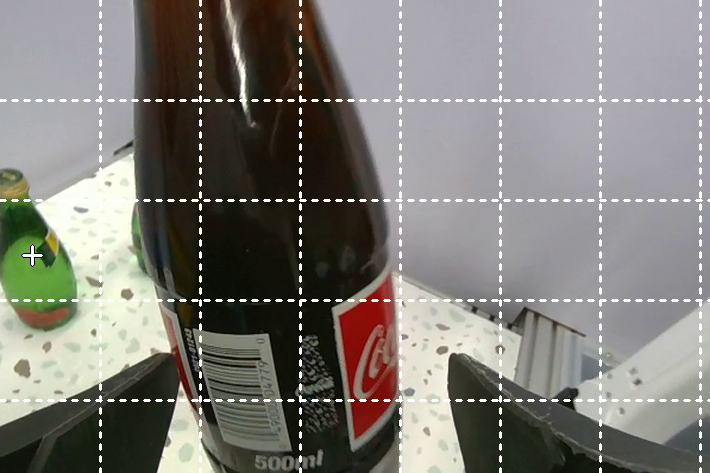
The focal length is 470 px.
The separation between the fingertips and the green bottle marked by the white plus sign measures 42.6 centimeters.
